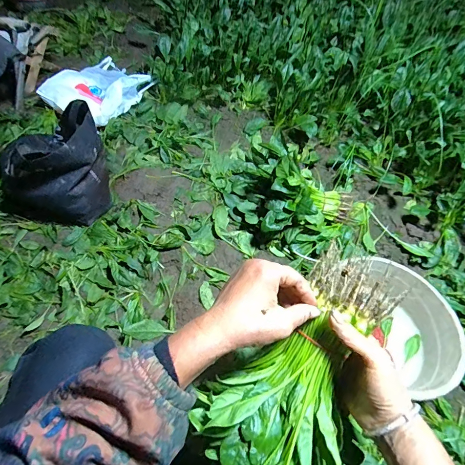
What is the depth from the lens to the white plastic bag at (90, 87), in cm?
114.8
